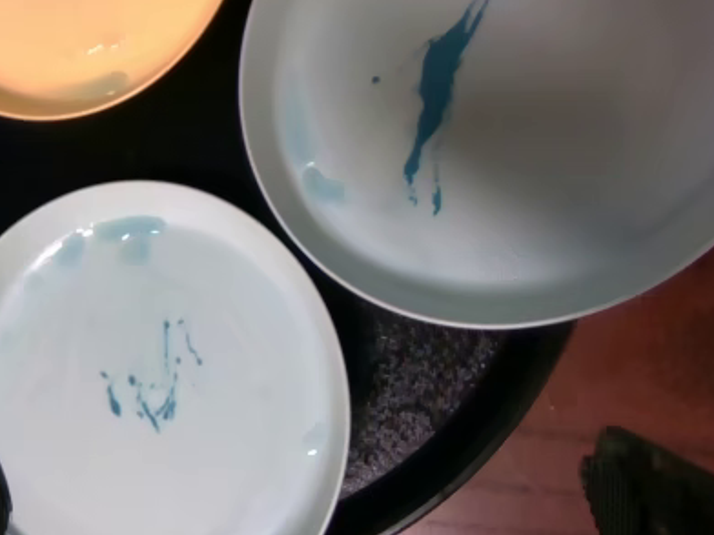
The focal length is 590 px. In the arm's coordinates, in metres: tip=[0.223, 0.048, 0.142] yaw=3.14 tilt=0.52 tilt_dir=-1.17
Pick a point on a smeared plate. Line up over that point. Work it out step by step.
Smeared plate: pixel (133, 364)
Going straight down, the gripper lands at: (362, 373)
Offset right in the image ≈ -0.095 m
Offset up in the image ≈ 0.002 m
Image right, in the arm's axes = (cos(yaw), sin(yaw)) = (cos(3.14), sin(3.14)) = (-1.000, 0.002)
Image up, in the arm's axes = (-sin(yaw), cos(yaw)) = (-0.002, -1.000)
Move = offset right · image right + offset up · image up = -0.095 · (-1.000, 0.002) + 0.002 · (-0.002, -1.000) = (0.095, -0.002) m
New position = tip + move = (0.223, 0.048) + (0.095, -0.002) = (0.318, 0.046) m
Distance to move = √(0.095² + (-0.002)²) = 0.095 m
Lined up before moving (within 0.02 m)? 0.095 ≥ 0.02, so no
